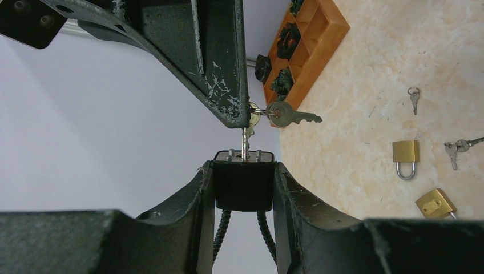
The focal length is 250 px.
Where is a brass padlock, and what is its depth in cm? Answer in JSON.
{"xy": [406, 148], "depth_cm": 35.6}
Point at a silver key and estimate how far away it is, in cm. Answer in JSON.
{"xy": [415, 93], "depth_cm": 36.1}
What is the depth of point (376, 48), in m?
0.446
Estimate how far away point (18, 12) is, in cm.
14.3
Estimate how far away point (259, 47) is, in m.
0.881
